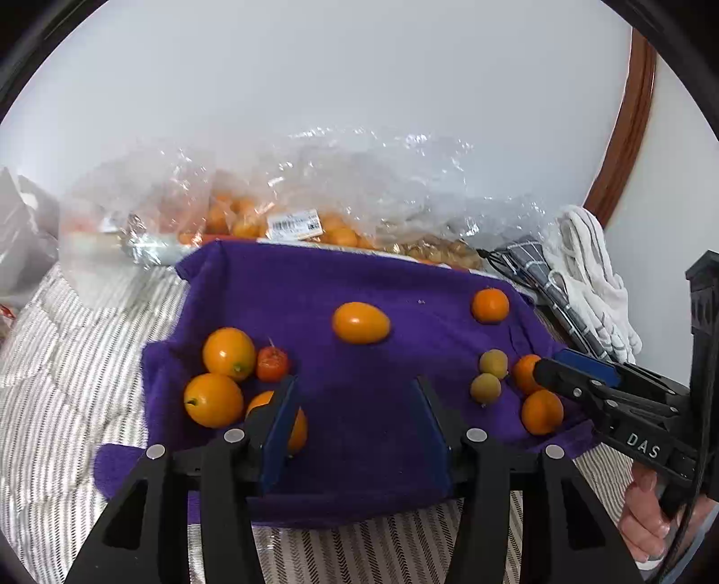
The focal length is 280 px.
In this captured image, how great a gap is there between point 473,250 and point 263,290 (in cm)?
30.9

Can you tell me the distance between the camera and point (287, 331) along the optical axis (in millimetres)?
203

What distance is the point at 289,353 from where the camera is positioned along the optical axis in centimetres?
18.9

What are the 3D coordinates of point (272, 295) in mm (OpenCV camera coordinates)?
(-70, -13, 223)

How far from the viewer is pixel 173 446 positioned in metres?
0.10

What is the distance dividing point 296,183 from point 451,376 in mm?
261

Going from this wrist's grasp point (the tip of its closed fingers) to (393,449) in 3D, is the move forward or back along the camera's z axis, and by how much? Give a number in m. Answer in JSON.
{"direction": "forward", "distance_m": 0.023}

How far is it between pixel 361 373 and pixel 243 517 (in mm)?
148

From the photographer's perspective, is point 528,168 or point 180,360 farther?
point 528,168

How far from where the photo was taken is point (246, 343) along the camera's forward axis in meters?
0.15

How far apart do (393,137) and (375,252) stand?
0.16 m

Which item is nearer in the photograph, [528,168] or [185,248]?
[185,248]

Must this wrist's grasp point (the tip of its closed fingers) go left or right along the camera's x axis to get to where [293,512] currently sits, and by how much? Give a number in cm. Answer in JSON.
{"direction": "left", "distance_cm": 2.6}

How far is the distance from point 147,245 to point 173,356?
0.15m

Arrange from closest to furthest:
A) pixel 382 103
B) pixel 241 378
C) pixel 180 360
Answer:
pixel 180 360
pixel 241 378
pixel 382 103

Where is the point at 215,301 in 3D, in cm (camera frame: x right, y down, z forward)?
(-10.4, -0.7, 18.6)

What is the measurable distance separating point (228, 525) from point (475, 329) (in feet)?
0.90

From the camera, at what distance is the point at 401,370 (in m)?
0.20

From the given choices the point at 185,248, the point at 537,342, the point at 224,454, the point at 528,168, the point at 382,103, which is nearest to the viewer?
the point at 224,454

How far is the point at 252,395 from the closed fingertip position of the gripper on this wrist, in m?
0.07

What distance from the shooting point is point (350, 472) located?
13.7cm

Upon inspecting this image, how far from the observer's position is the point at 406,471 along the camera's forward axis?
0.473ft

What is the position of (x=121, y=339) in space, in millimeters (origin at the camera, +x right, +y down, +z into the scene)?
(-182, 22, 156)

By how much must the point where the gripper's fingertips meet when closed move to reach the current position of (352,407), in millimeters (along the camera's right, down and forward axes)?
(-2, 27, 40)

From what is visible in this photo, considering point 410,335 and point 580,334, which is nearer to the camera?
point 410,335

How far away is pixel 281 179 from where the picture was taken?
284mm

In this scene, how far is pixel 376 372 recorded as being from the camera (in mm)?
197
